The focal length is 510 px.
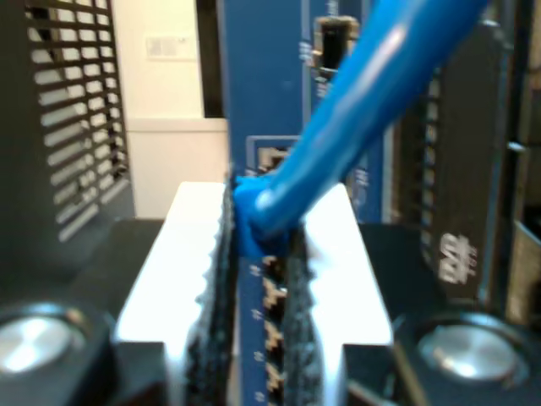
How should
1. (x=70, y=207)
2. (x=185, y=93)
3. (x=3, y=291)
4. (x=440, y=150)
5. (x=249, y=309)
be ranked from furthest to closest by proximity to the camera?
(x=185, y=93)
(x=70, y=207)
(x=3, y=291)
(x=249, y=309)
(x=440, y=150)

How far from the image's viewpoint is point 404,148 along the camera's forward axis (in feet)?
0.44

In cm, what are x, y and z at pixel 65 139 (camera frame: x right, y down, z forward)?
(-16.7, -4.9, 40.9)

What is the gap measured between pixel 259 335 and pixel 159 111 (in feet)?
10.07

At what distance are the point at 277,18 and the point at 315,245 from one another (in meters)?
0.07

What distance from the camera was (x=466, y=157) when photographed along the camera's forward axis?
13.4 cm

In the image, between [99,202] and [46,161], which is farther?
[99,202]

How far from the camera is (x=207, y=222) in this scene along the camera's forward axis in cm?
9.3

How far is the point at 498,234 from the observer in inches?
5.46

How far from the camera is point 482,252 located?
141 mm

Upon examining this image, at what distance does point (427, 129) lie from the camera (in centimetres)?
13.3

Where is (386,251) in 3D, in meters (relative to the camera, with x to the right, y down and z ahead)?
(0.018, 0.008, 0.085)

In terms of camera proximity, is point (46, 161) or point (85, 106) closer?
point (46, 161)

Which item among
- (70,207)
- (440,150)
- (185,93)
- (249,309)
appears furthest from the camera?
(185,93)

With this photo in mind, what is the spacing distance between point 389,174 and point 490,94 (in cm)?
3.2

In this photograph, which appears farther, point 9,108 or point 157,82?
point 157,82

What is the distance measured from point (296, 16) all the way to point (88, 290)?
93 mm

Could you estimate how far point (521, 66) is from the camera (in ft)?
0.42

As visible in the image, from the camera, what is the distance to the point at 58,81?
0.40 m

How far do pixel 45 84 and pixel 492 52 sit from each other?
33.6cm

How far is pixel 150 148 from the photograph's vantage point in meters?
2.82

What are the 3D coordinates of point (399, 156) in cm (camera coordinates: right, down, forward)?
(3.2, -1.2, 13.5)

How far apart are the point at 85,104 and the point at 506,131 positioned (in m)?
0.40
